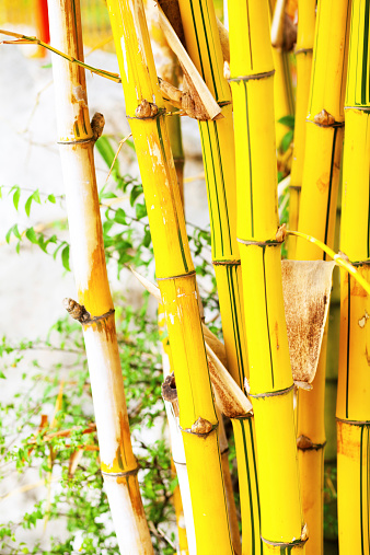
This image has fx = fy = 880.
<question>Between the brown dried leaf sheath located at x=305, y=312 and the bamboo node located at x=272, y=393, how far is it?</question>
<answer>16 cm</answer>
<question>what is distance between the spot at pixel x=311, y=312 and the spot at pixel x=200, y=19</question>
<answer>52 cm</answer>
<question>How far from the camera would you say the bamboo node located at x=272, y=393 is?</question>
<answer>140 cm</answer>
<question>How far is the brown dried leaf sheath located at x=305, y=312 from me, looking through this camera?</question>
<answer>147 cm</answer>
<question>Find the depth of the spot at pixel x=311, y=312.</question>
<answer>146 cm</answer>
